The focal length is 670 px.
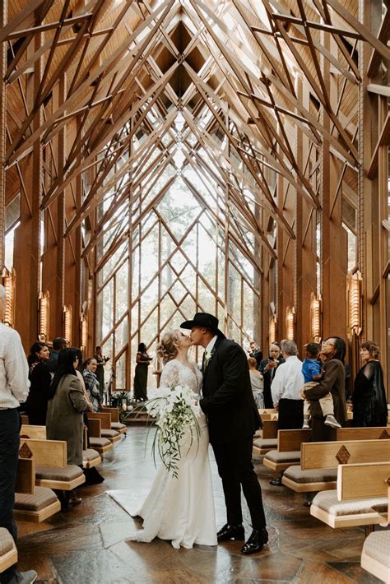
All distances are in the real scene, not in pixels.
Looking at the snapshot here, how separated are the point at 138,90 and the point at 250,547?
16499 millimetres

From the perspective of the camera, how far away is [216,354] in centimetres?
484

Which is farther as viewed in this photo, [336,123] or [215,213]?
[215,213]

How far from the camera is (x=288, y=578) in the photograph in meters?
4.02

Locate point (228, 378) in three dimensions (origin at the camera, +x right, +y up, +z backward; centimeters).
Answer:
(23, -60, -468)

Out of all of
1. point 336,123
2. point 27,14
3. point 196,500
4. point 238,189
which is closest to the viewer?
point 196,500

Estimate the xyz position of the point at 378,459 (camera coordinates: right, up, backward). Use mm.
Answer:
(1349, -1228, -4934)

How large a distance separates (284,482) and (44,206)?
8294mm

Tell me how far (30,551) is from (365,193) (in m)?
7.27

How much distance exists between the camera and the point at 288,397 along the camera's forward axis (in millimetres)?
7203

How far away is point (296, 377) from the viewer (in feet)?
23.3

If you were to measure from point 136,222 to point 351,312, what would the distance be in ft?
35.6

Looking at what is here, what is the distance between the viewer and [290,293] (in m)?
16.3

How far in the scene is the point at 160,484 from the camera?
4926 millimetres

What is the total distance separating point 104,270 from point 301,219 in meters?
8.57

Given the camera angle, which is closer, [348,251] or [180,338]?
[180,338]

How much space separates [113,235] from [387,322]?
12.5 metres

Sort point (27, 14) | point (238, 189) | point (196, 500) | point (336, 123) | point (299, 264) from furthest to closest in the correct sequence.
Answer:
point (238, 189), point (299, 264), point (336, 123), point (27, 14), point (196, 500)

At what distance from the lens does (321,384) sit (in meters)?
5.81

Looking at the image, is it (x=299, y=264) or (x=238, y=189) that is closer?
(x=299, y=264)

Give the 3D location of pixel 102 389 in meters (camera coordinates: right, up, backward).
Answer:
(-2.08, -2.19, -15.12)

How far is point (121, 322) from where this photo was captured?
67.7ft

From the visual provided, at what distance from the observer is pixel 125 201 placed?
793 inches
